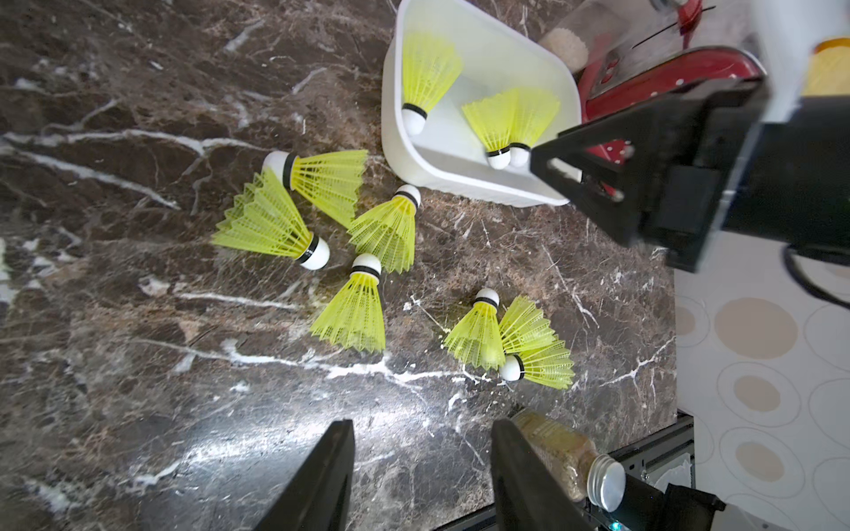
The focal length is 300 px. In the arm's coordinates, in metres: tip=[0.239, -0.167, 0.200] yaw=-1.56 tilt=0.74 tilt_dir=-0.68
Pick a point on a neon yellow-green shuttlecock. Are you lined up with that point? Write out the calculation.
Neon yellow-green shuttlecock: pixel (476, 323)
Spot straight below the gripper: (312, 342)
Error right in the image ≈ 0.153 m
Error up in the image ≈ 0.010 m
Image right, in the arm's axes = (cos(yaw), sin(yaw)) = (cos(-1.56), sin(-1.56)) = (0.011, -1.000)
Image up, in the arm's axes = (-sin(yaw), cos(yaw)) = (1.000, 0.011)
Move = error right × image right + error up × image up = 0.153 × (0.011, -1.000) + 0.010 × (1.000, 0.011) = (0.012, -0.153) m
Target = tip + move = (0.239, -0.167) + (0.012, -0.153) = (0.251, -0.320) m
Distance to move = √(0.012² + (-0.153)²) = 0.153 m
Lined up (within 0.02 m)? 0.153 ≥ 0.02, so no
